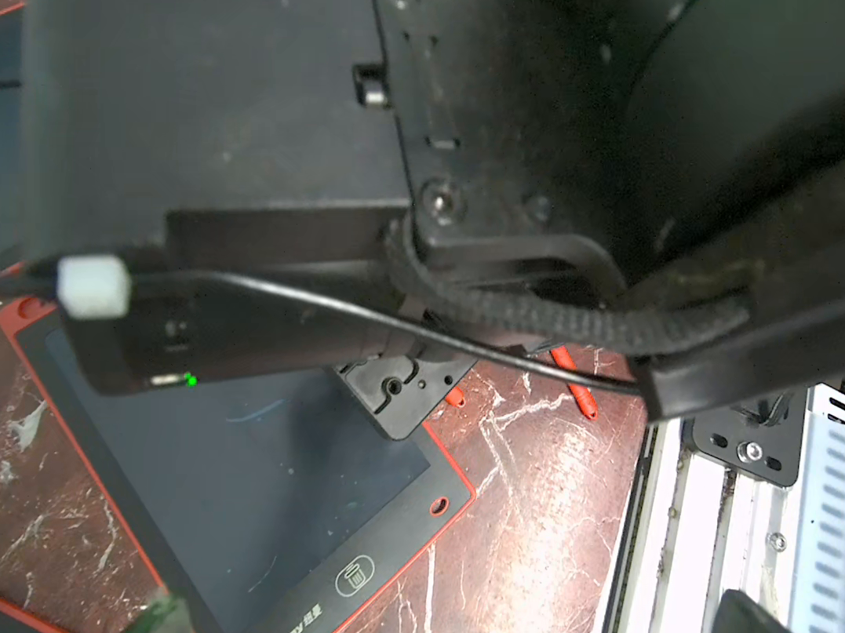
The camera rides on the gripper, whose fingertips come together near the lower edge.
In this wrist-cam shot, is the tablet at pixel (276, 507) on the left or the right side of the fingers?
left
How far must you still advance to be level with the tablet at pixel (276, 507)? Use centimeters. Round it. Leave out the unit.
13
